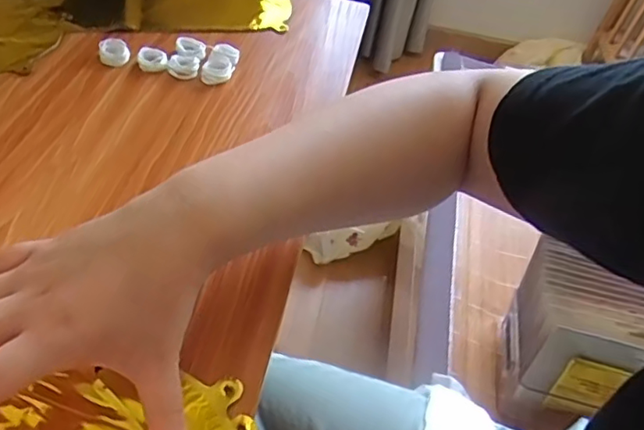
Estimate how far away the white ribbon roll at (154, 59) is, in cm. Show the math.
Edge pixels: (136, 58), (167, 58)
Real size ≈ 3.1 cm
Size in the image = 167 − 136 = 31 px
Focal length ≈ 570 px
Depth = focal length × real size / size in the image = 570 × 3.1 / 31 = 57.0 cm
